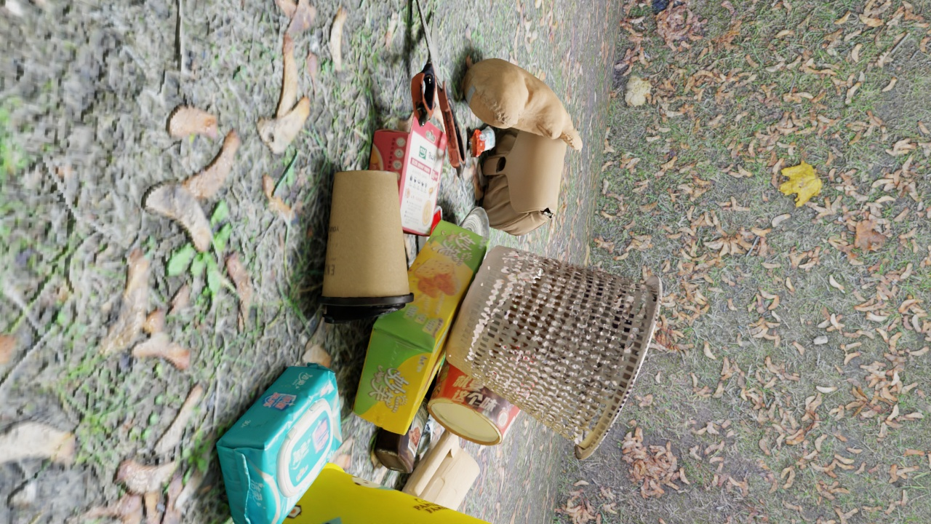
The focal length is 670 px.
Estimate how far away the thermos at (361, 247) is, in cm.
64.5
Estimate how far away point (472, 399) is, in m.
0.836
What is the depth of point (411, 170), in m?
0.740
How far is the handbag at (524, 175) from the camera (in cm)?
111.8
